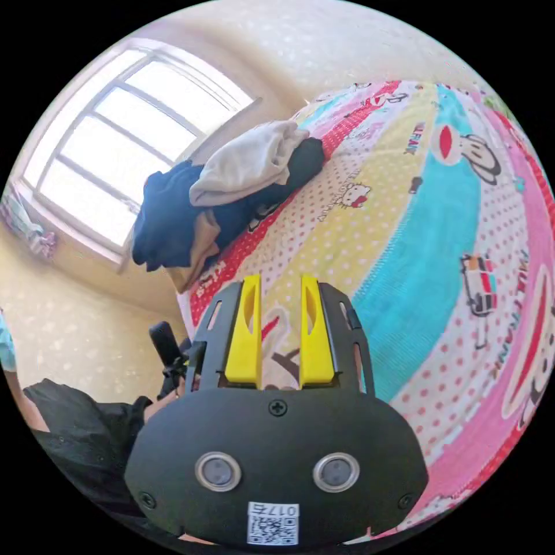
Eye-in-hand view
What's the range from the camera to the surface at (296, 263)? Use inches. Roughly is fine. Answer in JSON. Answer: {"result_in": 9}
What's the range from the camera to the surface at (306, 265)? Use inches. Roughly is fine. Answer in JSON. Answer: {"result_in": 9}
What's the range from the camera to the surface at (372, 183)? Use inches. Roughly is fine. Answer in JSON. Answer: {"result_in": 8}
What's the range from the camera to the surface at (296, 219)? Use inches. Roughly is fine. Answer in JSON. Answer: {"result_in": 11}
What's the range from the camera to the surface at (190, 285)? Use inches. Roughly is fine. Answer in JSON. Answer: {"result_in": 16}
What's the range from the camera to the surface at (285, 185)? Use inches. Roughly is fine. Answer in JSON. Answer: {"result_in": 11}
